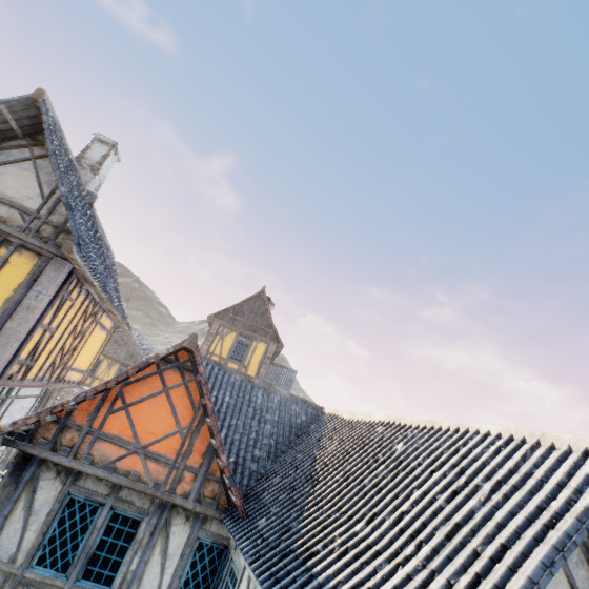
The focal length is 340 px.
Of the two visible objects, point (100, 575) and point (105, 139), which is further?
point (105, 139)

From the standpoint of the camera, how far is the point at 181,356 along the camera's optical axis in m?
7.22

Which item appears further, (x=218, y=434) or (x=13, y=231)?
(x=13, y=231)

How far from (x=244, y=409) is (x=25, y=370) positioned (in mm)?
5491

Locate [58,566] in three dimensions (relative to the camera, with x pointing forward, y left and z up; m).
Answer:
(6.00, 4.40, -5.07)

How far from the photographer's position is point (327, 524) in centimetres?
491

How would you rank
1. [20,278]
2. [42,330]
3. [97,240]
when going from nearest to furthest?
[20,278] → [42,330] → [97,240]

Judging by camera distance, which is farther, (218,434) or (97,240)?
(97,240)

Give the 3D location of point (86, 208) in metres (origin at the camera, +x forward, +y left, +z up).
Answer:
(10.37, 6.59, 2.69)

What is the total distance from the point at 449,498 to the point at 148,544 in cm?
586

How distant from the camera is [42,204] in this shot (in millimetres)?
7708

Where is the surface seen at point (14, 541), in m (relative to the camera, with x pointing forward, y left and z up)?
(5.87, 5.15, -4.53)

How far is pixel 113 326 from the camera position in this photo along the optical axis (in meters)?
14.0

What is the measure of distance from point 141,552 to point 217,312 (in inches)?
574

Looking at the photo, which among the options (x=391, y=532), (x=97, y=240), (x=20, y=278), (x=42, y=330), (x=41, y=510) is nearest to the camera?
(x=391, y=532)

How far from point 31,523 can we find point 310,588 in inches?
223

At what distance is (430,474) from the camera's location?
4.86 meters

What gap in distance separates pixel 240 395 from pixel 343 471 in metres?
4.11

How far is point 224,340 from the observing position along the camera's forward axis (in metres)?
20.1

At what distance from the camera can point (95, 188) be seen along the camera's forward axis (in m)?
11.9

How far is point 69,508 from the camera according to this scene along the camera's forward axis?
247 inches

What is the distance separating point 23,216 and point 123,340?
74.9 feet

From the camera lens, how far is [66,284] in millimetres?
7866
